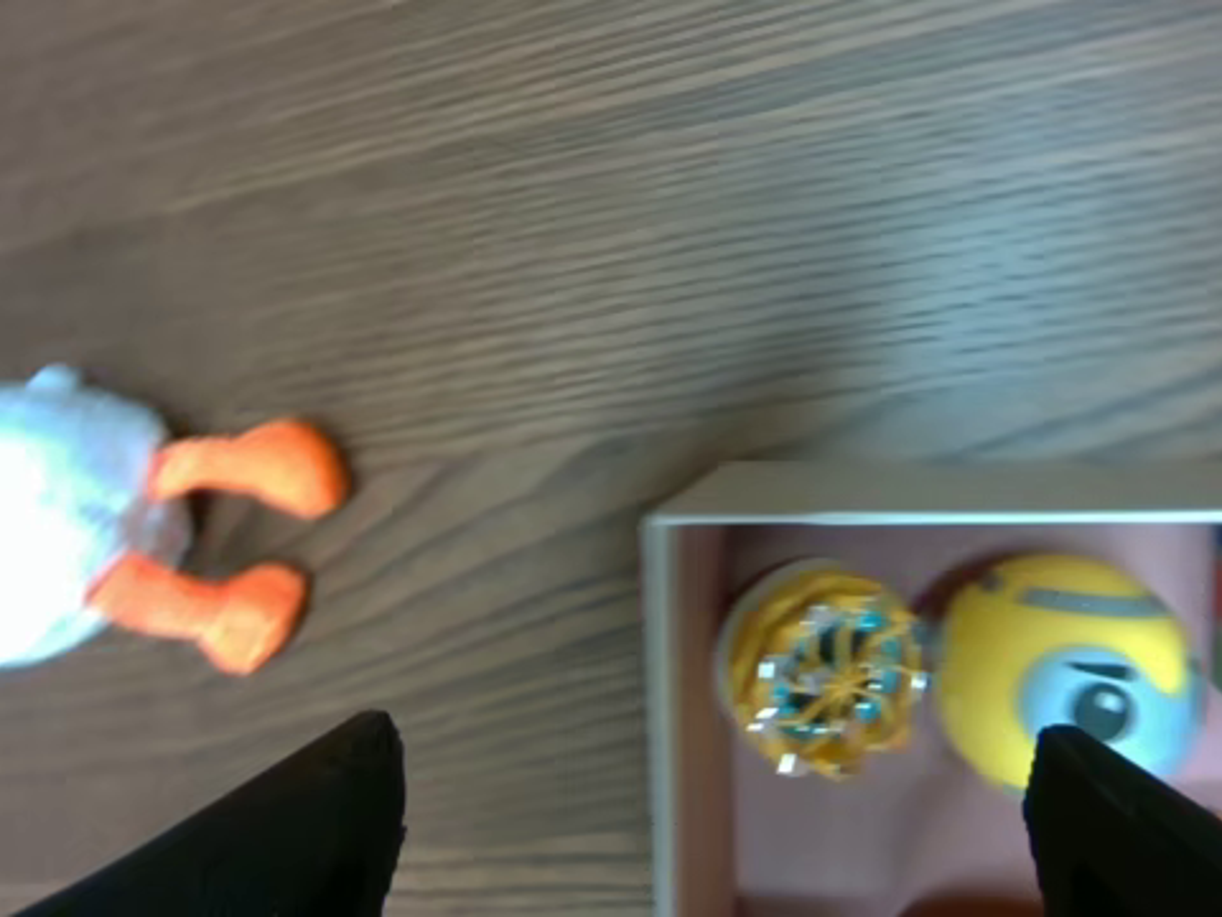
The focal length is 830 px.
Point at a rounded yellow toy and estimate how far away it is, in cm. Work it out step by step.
Pixel: (1065, 640)
Edge pixels: (938, 680), (1189, 657)
Size in pixels = √((1189 − 938)² + (680 − 657)²) = 252 px
Real size ≈ 5.4 cm
Distance from the camera = focal length × real size ÷ size in pixels = 830 × 5.4 ÷ 252 = 17.8 cm
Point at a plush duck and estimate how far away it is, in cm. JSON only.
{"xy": [52, 475], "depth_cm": 20.7}
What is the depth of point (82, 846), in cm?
27.9
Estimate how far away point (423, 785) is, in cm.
25.7
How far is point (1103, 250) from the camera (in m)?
0.215
